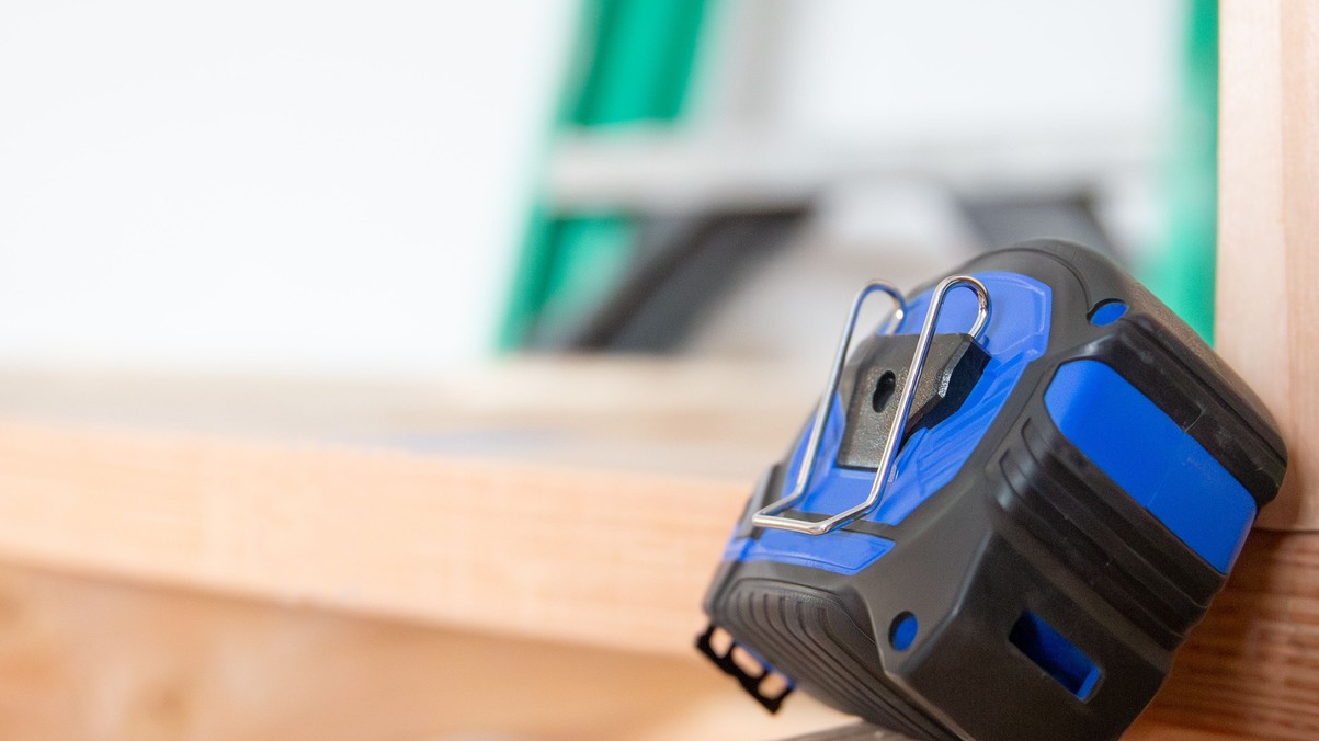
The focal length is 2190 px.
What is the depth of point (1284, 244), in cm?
32.5
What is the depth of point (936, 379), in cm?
30.7
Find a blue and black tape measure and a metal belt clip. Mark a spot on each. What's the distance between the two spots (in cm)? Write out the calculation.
Blue and black tape measure: pixel (998, 515), depth ~ 29.4 cm
Metal belt clip: pixel (900, 410), depth ~ 30.9 cm
Difference in the image plane ~ 1.8 cm
Depth difference = 30.9 - 29.4 = 1.5 cm
Distance = sqrt(difference in the image plane**2 + depth difference**2) = sqrt(1.8**2 + 1.5**2) = 2.3 cm
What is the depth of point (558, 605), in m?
0.39
